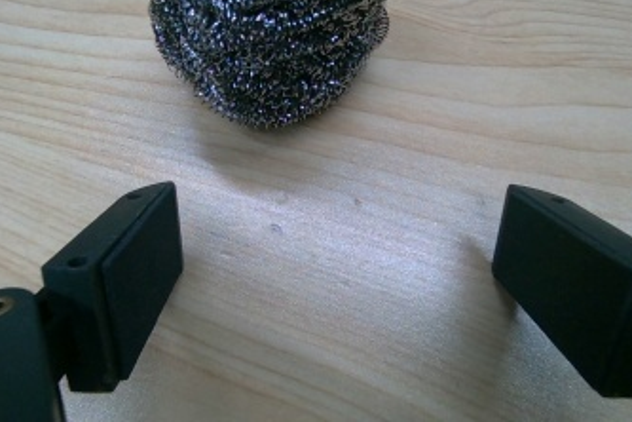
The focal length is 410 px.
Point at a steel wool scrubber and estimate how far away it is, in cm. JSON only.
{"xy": [272, 31], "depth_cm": 9.0}
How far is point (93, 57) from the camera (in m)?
0.135
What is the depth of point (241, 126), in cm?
12.2
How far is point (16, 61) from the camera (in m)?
0.134
